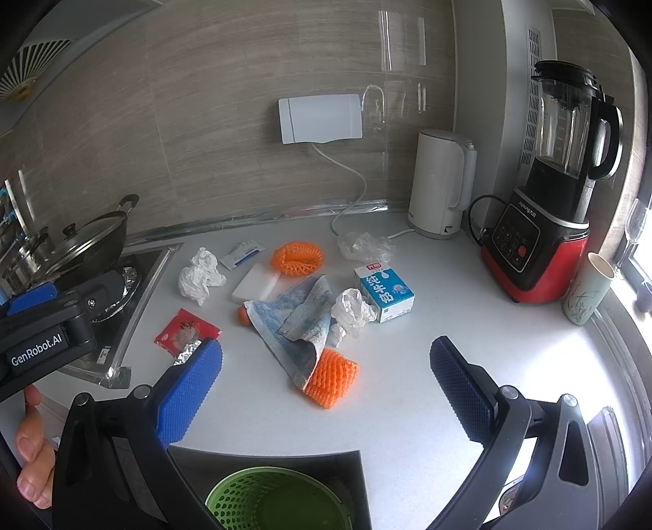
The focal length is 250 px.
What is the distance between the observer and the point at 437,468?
0.209 meters

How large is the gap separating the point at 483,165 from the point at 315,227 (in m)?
0.460

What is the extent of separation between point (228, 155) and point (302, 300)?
16.51 inches

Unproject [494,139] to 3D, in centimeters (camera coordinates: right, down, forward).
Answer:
(38.0, -28.8, 41.0)

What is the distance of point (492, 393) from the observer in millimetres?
62

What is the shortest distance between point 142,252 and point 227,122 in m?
0.456

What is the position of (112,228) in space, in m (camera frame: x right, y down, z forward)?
(-0.459, -0.087, 0.394)

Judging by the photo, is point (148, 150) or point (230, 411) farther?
point (148, 150)

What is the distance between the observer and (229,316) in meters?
0.428

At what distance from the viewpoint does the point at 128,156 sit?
0.501 m

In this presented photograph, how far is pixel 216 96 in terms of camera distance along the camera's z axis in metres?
0.460

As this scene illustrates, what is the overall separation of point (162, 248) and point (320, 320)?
0.544m

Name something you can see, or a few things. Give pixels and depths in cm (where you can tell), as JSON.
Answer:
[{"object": "blue-grey cloth", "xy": [297, 321], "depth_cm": 40.2}, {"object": "white sponge block", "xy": [255, 283], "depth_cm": 46.8}, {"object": "orange foam net", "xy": [332, 376]}, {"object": "small sachet", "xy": [242, 253], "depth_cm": 56.0}, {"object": "milk carton", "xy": [385, 292], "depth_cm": 39.6}]

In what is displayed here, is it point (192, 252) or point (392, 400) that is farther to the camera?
point (192, 252)

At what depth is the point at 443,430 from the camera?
249mm

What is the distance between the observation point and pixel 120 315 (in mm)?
421

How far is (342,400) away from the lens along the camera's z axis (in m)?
0.302

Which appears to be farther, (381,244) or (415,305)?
(381,244)
